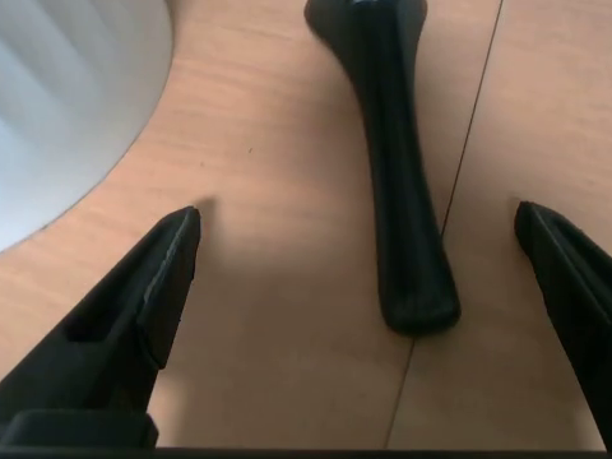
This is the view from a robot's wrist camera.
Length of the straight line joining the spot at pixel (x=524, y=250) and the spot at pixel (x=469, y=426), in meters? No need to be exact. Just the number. 0.06
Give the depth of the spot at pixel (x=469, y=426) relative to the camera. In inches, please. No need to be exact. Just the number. 4
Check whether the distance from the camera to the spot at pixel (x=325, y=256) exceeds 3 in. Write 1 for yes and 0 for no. 1
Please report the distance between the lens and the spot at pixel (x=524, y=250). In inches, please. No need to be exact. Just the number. 5
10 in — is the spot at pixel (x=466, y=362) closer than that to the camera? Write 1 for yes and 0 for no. 1
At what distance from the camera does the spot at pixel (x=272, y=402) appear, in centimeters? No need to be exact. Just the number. 12
